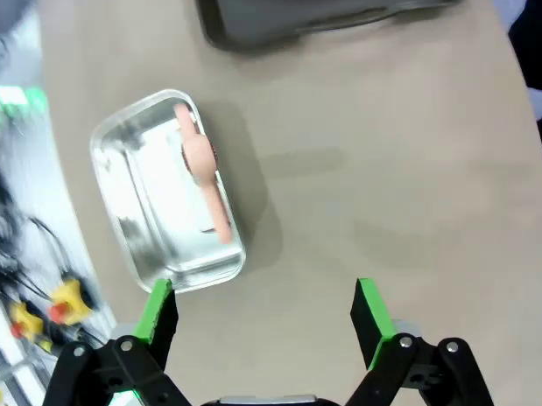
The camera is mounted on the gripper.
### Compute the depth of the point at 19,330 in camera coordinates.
It's roughly 0.549 metres from the lens.

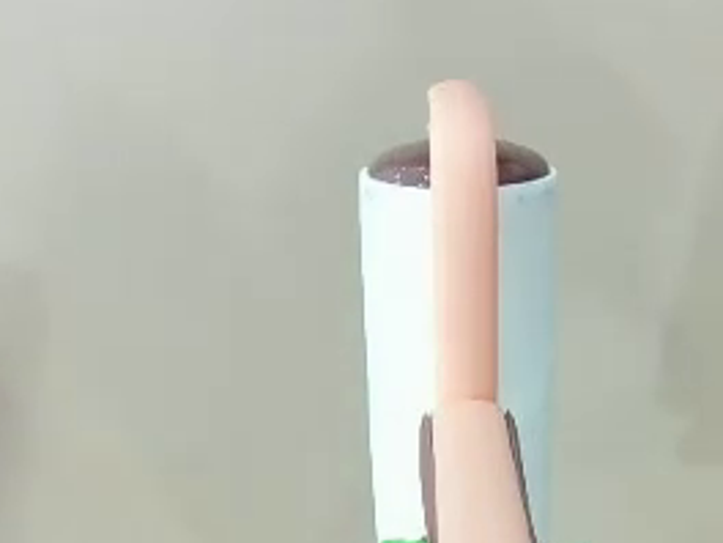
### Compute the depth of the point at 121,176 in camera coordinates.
It's roughly 0.494 metres from the lens.

